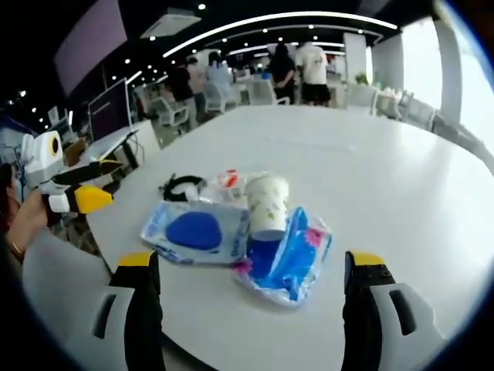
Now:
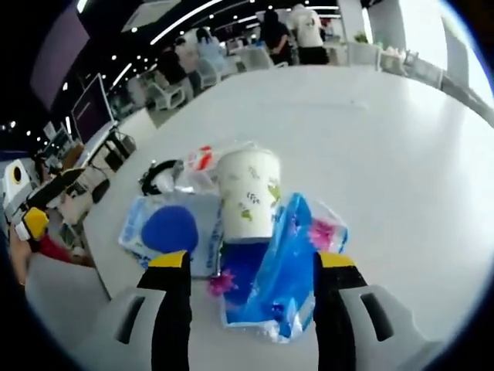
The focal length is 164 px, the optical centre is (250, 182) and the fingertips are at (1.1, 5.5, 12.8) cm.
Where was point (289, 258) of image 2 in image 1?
[293, 251]
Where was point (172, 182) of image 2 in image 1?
[197, 193]
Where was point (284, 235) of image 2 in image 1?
[291, 233]
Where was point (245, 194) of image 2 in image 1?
[270, 203]
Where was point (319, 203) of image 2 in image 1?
[314, 216]
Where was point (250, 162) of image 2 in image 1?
[273, 185]
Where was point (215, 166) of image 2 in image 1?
[244, 185]
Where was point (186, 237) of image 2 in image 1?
[210, 236]
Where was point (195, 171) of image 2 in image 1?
[223, 187]
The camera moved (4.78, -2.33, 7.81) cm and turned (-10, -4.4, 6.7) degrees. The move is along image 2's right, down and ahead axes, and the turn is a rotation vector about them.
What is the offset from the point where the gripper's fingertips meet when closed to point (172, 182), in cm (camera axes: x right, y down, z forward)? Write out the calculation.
Match in image 1: (197, 193)
Lens distortion: too large to triangulate
Depth by eye ≈ 25.3 cm
Right of the camera ≈ -13.0 cm
Down from the camera ≈ -0.1 cm
From the fingertips = (right, down, depth) − fingertips = (-13.0, -0.1, 25.3) − (1.1, 5.5, 12.8) = (-14.1, -5.6, 12.5) cm
Between the fingers? no
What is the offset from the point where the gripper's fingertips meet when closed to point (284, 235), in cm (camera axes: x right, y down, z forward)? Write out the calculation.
Match in image 1: (291, 233)
Lens distortion: small
With the camera's turn undone = (291, 233) rotated by (10, 4.4, -6.7) degrees = (307, 198)
Shift in y = 198 − 235 = -37 px
Pixels from centre = 198 − 182 = 16 px
Depth = (focal length × move down − pixels from centre × move ahead) / shift = (164 × (-2.33) − 16 × 7.81) / (-37) = (-382.12 − 124.96) / (-37) = -507.08 / (-37) = 13.7 cm
Right of the camera ≈ 3.0 cm
Down from the camera ≈ 4.6 cm
From the fingertips = (right, down, depth) − fingertips = (3.0, 4.6, 13.7) − (1.1, 5.5, 12.8) = (1.9, -0.9, 0.9) cm
Between the fingers? maybe
